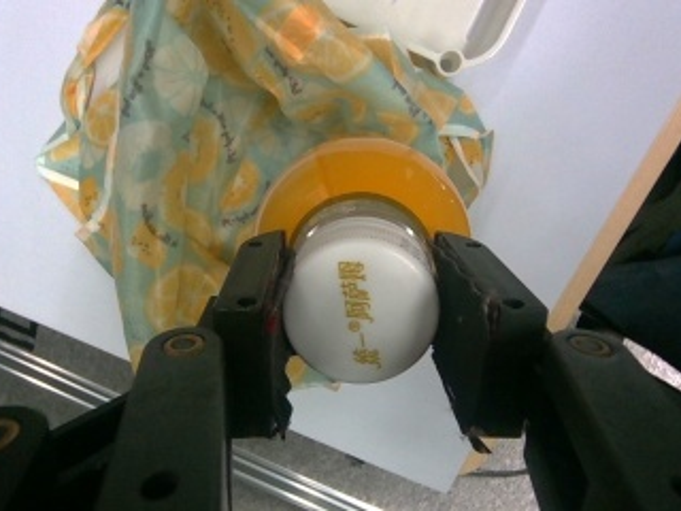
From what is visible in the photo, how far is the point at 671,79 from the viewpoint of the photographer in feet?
1.002

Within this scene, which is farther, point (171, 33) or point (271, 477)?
point (271, 477)

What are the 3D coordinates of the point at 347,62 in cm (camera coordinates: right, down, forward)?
(0.3, -9.2, 22.0)

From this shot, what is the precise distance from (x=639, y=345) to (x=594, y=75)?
0.283 metres

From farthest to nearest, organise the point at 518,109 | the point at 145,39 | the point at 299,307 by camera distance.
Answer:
1. the point at 518,109
2. the point at 145,39
3. the point at 299,307

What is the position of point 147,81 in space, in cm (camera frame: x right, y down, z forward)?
(-9.2, -8.3, 21.5)

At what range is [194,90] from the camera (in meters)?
0.233

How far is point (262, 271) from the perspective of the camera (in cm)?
9.0

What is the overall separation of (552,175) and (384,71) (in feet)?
0.545

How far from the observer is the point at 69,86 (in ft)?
1.017

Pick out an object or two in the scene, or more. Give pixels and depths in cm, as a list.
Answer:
- orange collar (367, 177): 12.5 cm

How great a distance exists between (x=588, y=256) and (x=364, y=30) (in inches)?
8.86

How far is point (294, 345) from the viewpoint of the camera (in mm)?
96

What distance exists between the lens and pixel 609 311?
17.91 inches

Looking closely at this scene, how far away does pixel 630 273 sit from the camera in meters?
0.433

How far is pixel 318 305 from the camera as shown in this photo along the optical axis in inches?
3.65

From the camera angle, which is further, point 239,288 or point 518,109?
point 518,109

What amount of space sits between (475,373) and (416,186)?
6.4 cm
